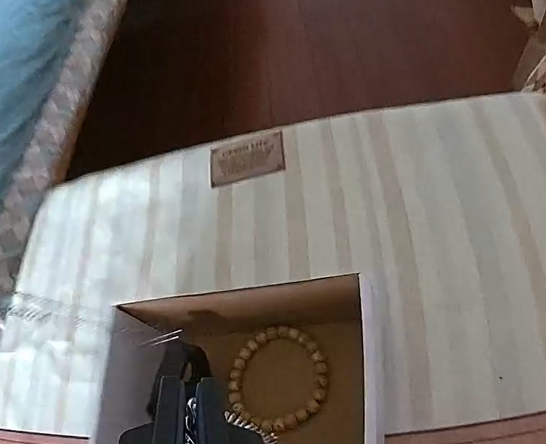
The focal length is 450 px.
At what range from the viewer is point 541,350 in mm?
256

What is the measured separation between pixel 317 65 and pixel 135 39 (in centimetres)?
84.3

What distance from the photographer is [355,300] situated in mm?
281

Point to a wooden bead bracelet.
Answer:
(278,378)

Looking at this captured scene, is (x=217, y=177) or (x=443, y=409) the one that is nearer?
(x=443, y=409)

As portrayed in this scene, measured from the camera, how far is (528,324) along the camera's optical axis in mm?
268

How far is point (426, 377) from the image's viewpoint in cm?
27.6

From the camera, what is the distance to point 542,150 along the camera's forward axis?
327 millimetres

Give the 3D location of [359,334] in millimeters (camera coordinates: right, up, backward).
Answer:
(62, -76, -305)

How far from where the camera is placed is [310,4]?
1.317 meters

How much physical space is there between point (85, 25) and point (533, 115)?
802 mm

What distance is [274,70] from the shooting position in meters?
1.203

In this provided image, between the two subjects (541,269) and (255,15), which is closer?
(541,269)

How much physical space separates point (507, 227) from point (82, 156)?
1311 millimetres

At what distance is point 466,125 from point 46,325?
0.448 metres

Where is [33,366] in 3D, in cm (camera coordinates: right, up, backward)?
(-24.0, -14.4, -39.2)

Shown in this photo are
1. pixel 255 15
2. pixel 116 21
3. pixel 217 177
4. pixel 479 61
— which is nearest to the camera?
pixel 217 177

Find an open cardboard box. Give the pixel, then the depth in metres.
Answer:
[372,385], 0.219 metres

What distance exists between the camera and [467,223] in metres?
0.321

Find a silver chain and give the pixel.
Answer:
(271, 442)
